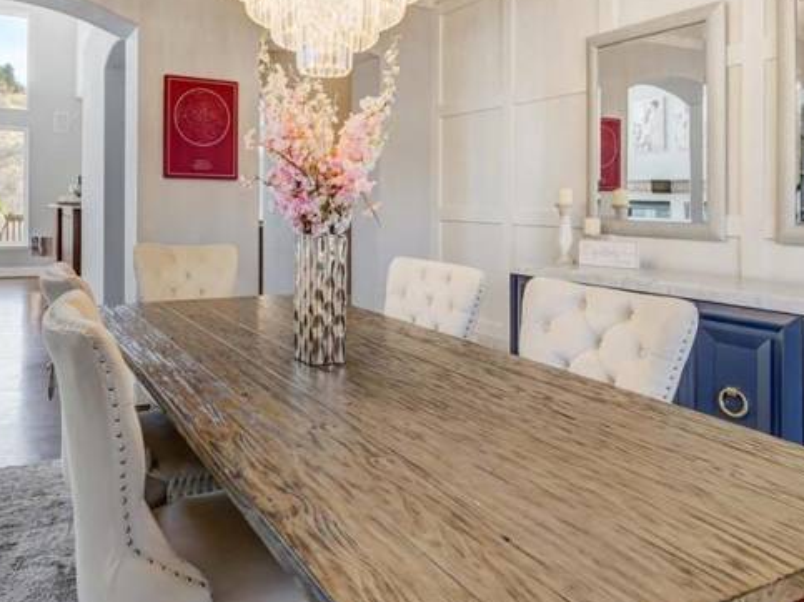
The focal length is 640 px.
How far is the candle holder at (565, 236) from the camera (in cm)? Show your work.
Edge pixels: (566, 202), (566, 263)
True size ≈ 33.7 cm
Apparent size = 263 − 202 = 61 px
Depth = focal length × true size ÷ apparent size = 640 × 33.7 ÷ 61 = 353.6 cm
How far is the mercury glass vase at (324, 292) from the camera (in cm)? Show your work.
Edge pixels: (321, 233), (321, 368)
True size ≈ 36.9 cm
Apparent size = 368 − 233 = 135 px
Depth = focal length × true size ÷ apparent size = 640 × 36.9 ÷ 135 = 174.9 cm
